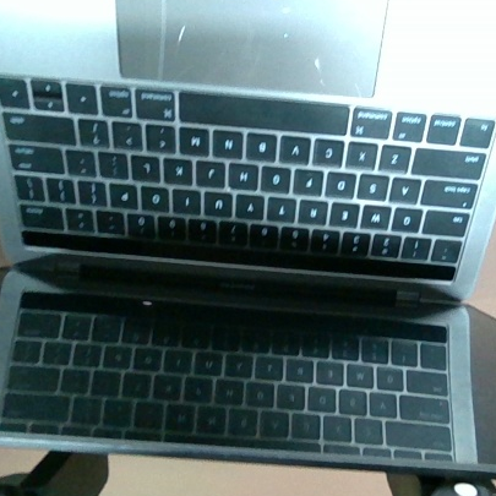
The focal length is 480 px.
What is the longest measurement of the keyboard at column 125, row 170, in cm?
roughly 27.1 cm
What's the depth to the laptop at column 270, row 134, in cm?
roughly 26.2 cm
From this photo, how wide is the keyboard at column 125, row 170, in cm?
roughly 9.9 cm
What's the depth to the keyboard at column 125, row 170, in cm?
roughly 27.4 cm
